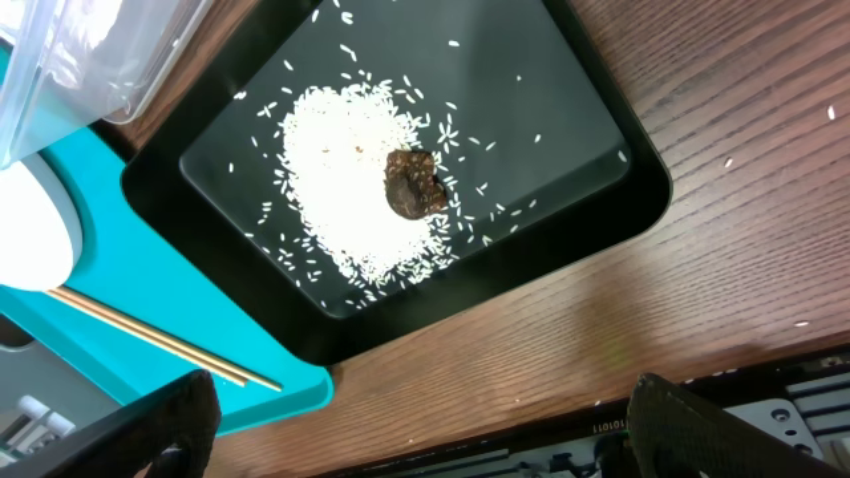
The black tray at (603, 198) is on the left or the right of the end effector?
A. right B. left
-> A. right
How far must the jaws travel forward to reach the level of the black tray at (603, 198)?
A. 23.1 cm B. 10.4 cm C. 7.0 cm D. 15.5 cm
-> D. 15.5 cm
